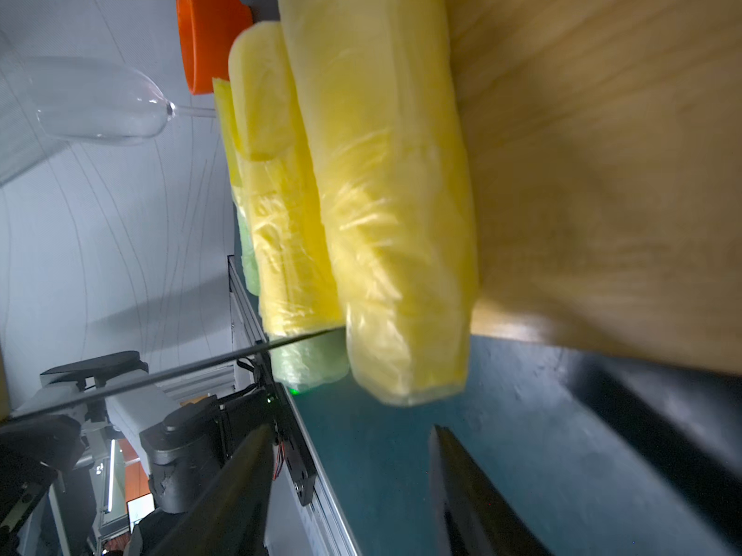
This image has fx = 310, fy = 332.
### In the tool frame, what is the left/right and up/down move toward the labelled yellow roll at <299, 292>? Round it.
left by 2 centimetres; up by 2 centimetres

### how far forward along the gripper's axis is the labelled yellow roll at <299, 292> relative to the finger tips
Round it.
6 centimetres

